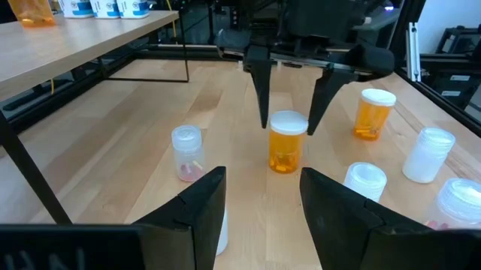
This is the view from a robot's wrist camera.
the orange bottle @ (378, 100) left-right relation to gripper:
right
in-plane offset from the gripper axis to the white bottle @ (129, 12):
left: 7.5 inches / up: 4.4 inches
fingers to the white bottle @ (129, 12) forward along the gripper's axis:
13.1 inches
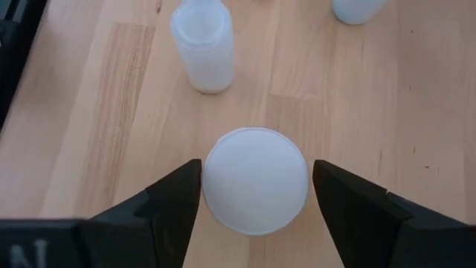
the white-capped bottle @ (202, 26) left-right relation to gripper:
left
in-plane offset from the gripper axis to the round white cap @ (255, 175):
left: 0.1 inches / up: 0.2 inches
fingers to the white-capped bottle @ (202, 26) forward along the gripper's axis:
1.2 inches
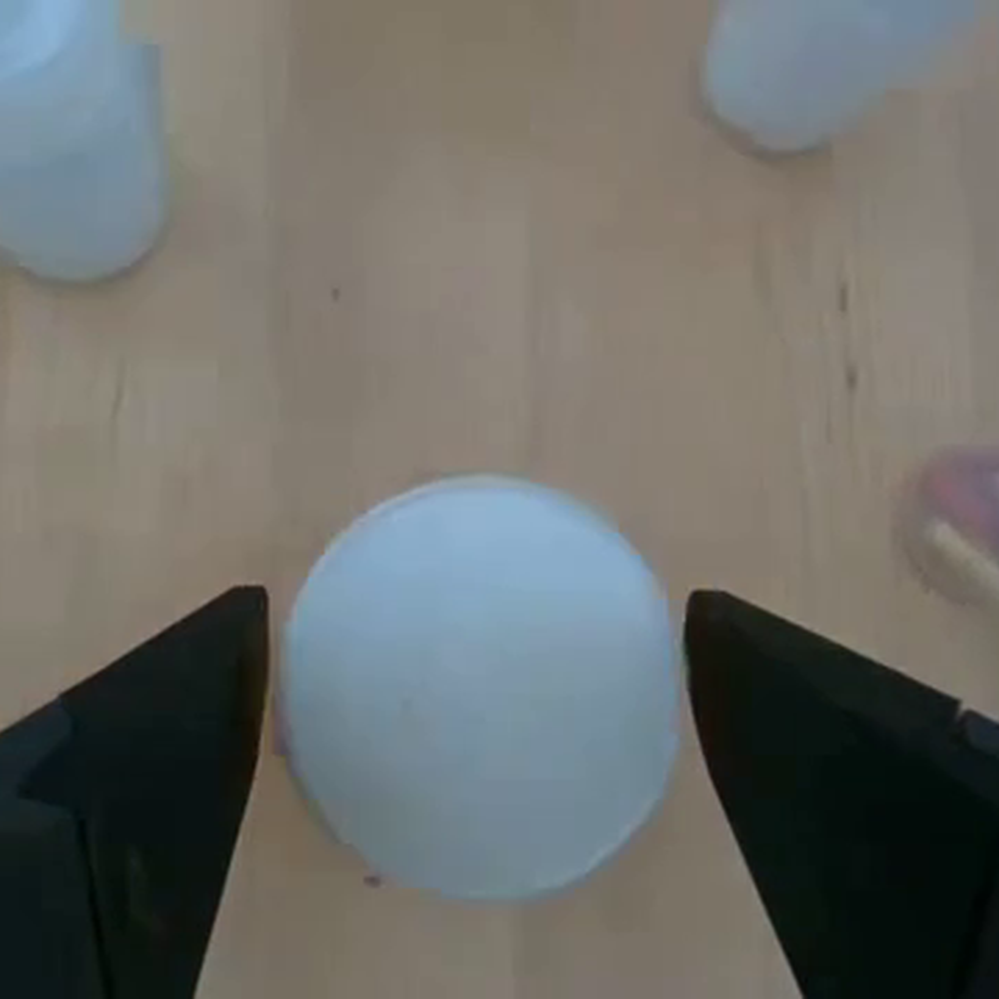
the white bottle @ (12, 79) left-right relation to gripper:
left
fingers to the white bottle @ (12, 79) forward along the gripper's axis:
0.8 inches
